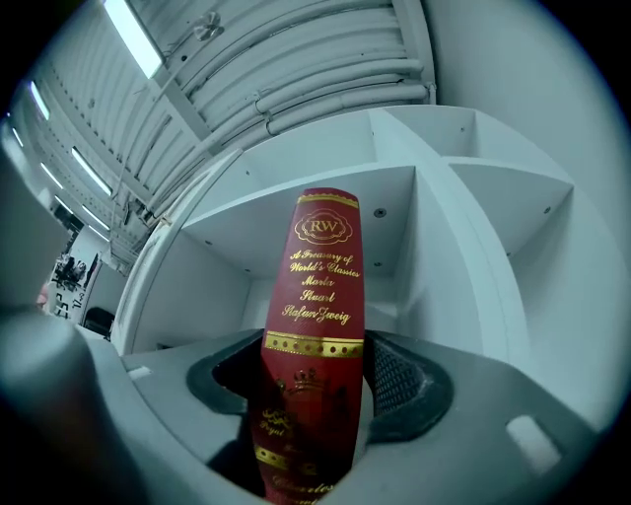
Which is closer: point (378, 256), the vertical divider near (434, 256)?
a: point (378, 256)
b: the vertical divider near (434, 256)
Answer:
b
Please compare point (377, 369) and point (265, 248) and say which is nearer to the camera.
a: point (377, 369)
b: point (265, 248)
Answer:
a
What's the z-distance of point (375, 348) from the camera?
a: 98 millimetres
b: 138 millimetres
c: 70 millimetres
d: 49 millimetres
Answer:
c
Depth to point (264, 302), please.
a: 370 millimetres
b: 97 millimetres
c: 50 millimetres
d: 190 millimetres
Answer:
a
